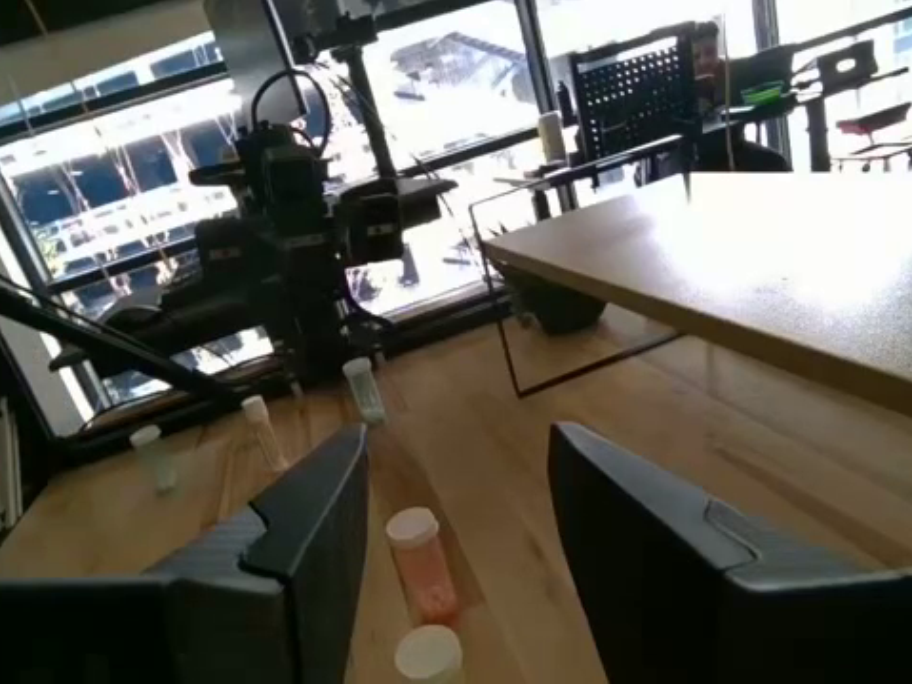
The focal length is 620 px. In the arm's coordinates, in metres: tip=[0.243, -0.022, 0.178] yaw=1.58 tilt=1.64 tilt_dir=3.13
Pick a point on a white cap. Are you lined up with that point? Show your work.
White cap: at (429, 646)
Where the gripper would land, going straight down: below the picture
Offset right in the picture ≈ -0.041 m
Offset up in the picture ≈ 0.099 m
Picture right, in the arm's axes = (cos(yaw), sin(yaw)) = (cos(1.58), sin(1.58)) = (-0.009, 1.000)
Picture up, in the arm's axes = (-sin(yaw), cos(yaw)) = (-1.000, -0.009)
Move = offset right × picture right + offset up × picture up = -0.041 × (-0.009, 1.000) + 0.099 × (-1.000, -0.009) = (-0.099, -0.042) m
New position = tip + move = (0.243, -0.022) + (-0.099, -0.042) = (0.144, -0.064) m
Length of the move = √((-0.099)² + (-0.042)²) = 0.108 m
Lined up (within 0.02 m)? 0.108 ≥ 0.02, so no
